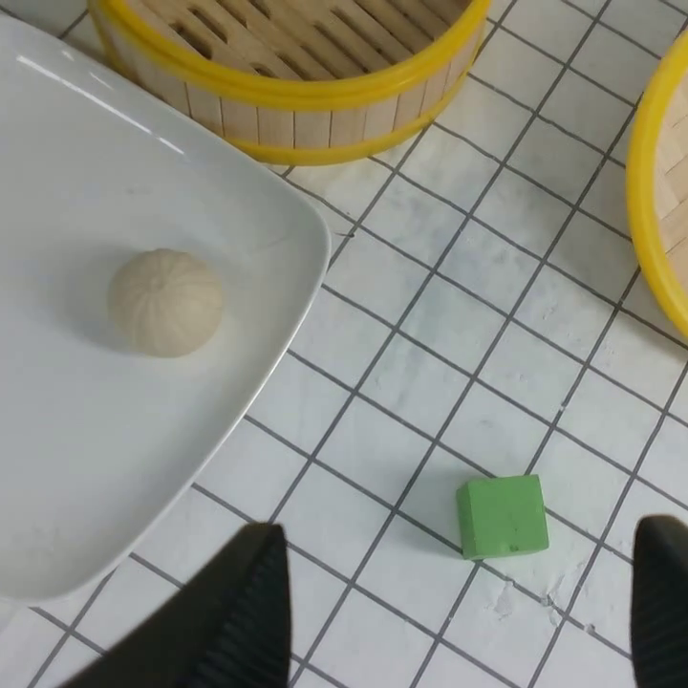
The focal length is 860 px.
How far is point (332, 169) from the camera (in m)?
0.479
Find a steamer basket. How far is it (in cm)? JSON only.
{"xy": [317, 77], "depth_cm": 46.3}
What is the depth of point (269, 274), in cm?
44.4
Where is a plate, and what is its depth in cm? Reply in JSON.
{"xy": [4, 440], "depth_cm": 40.4}
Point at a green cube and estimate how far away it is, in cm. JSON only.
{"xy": [501, 507], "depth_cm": 39.3}
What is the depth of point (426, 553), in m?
0.418
